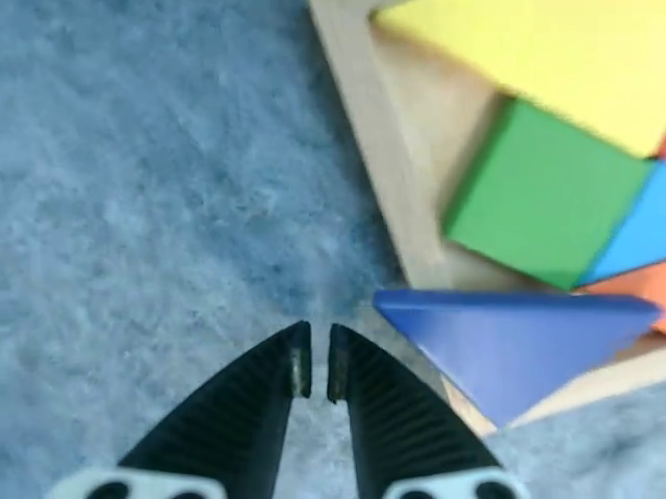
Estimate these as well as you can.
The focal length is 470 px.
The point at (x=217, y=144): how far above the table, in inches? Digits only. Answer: 0.0
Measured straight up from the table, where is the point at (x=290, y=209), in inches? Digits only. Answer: 0.0
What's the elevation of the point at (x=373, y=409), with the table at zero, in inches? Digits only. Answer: 1.3
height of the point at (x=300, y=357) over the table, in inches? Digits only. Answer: 0.7
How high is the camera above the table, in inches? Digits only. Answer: 4.5
